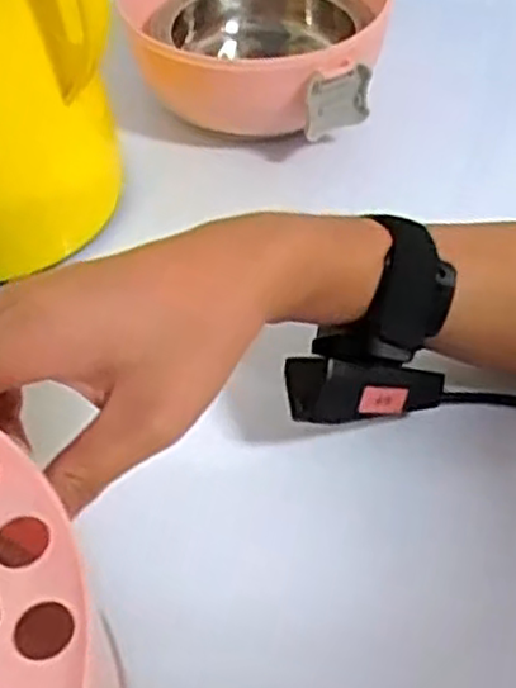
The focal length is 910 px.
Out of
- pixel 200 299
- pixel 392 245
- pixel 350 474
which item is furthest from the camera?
pixel 350 474

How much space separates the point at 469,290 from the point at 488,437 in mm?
80

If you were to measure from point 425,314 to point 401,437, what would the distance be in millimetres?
76

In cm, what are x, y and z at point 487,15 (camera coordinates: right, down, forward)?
(17.9, -25.6, 70.4)

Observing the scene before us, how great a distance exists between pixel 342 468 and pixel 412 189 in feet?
1.525

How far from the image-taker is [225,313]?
33.2 centimetres

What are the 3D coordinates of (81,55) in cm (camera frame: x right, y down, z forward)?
(-8.3, -13.6, 42.8)

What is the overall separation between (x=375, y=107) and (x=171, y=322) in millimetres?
520

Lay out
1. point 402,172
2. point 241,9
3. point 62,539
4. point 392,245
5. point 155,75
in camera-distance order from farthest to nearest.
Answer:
point 402,172 > point 241,9 > point 155,75 > point 392,245 > point 62,539

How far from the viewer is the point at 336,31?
58.9 cm

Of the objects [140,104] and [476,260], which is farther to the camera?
[140,104]

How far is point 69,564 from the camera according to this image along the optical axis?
23.4cm

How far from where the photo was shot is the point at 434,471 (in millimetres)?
427

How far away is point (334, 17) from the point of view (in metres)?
0.593

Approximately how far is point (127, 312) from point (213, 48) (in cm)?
32.9

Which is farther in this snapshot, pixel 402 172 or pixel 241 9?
pixel 402 172

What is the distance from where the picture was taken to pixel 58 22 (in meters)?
0.420

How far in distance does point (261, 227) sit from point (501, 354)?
5.26 inches

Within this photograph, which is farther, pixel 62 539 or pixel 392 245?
pixel 392 245

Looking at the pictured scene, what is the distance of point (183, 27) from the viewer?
0.554m

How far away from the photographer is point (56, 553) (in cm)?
23.4

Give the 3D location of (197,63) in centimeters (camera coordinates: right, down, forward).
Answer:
(-3.4, -15.5, 50.3)

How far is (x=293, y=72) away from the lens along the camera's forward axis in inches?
19.72
